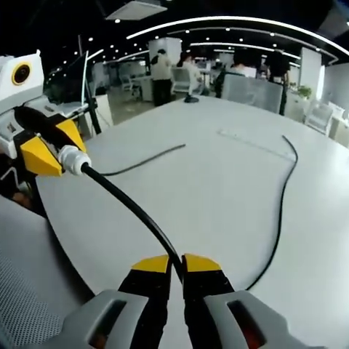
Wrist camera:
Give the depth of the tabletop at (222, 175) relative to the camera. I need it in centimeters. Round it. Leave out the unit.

36

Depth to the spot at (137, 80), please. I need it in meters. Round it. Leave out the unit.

3.81

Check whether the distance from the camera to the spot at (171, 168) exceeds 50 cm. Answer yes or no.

no

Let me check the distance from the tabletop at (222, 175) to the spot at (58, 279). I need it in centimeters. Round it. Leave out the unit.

42

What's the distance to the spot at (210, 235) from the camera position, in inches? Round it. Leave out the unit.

10

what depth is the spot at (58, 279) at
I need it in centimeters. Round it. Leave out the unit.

16

